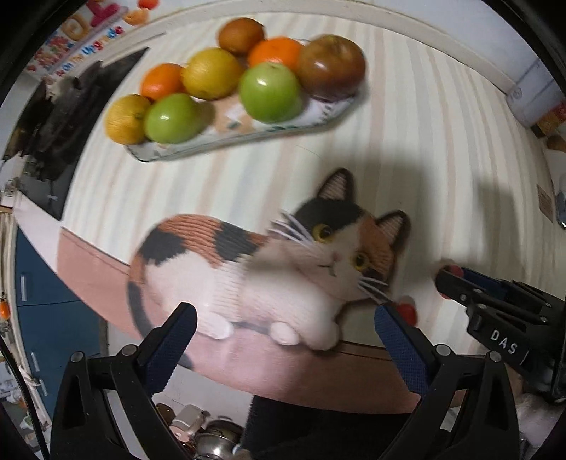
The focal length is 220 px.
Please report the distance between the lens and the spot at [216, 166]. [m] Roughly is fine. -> Looks like 0.20 m.
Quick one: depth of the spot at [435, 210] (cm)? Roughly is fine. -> Maybe 18 cm.
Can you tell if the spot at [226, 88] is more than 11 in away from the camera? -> No.
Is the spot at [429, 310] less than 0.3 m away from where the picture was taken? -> Yes.
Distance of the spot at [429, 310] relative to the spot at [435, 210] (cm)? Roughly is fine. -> approx 10 cm
